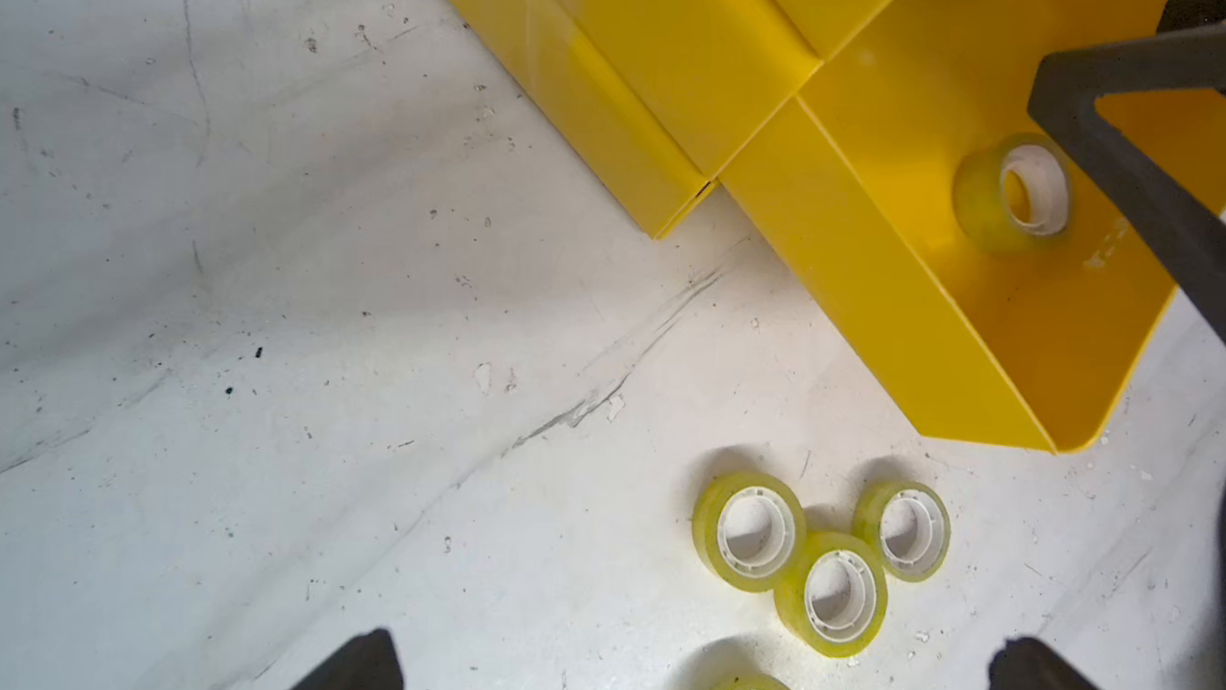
The estimated width of the yellow-green tape roll at (749,523) is 4.8 centimetres.
